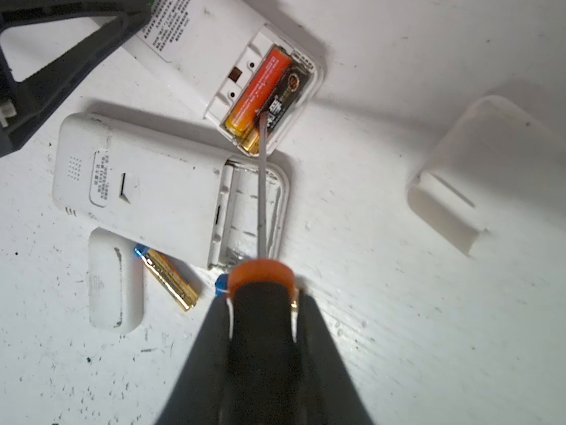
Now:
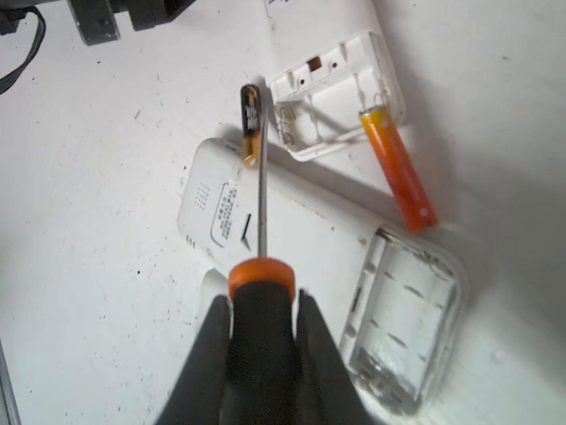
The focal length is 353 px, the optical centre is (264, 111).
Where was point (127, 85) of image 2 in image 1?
out of view
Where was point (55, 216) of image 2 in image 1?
out of view
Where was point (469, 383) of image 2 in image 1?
[294, 246]
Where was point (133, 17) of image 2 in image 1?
moved
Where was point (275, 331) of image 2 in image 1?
on the gripper
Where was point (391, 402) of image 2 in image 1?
hidden
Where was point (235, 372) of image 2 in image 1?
on the gripper
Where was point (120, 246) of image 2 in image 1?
out of view
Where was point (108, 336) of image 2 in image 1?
out of view
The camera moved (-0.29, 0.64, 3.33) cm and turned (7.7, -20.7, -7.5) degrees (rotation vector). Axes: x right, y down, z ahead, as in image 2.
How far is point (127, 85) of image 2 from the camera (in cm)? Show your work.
Match in image 1: out of view, so can't triangulate
Depth by eye: about 26.9 cm
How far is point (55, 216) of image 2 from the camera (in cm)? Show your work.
Match in image 1: out of view, so can't triangulate
Depth by eye: about 32.1 cm
